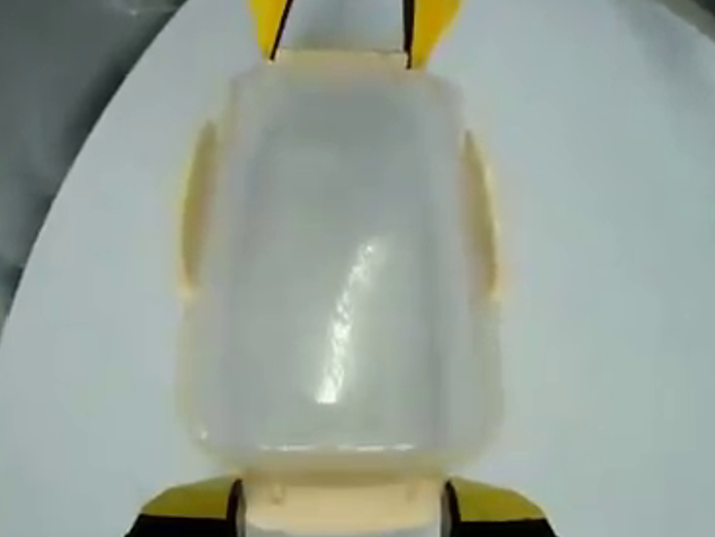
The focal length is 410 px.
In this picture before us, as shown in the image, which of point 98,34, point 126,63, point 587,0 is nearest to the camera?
point 98,34

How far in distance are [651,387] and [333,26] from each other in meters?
0.345

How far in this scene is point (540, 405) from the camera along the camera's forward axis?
0.638ft

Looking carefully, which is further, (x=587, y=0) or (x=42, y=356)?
(x=587, y=0)

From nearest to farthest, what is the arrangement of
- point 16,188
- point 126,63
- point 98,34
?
point 16,188 < point 98,34 < point 126,63

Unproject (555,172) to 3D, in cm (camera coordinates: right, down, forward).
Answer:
(13.4, -6.7, 25.4)

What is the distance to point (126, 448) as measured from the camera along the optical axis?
0.551 ft

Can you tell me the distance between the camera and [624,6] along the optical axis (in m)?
0.406

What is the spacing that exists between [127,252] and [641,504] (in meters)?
0.338

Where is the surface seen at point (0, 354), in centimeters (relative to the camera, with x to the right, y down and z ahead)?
(-21.3, 4.7, 17.6)

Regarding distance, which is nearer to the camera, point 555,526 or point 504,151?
point 555,526

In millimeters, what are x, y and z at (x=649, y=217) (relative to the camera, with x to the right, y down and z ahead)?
(217, -42, 252)

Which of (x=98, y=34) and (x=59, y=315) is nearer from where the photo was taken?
(x=59, y=315)

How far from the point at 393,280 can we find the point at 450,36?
230 mm

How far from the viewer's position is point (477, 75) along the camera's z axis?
0.932 feet

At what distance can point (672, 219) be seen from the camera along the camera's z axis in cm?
25.6

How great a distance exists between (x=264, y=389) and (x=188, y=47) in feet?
0.879

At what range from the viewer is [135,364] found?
0.185 metres

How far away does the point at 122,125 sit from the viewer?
0.796ft

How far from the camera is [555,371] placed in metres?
0.202

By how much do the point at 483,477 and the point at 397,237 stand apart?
131 millimetres

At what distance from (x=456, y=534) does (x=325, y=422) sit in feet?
0.345

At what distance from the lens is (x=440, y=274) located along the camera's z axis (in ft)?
0.693
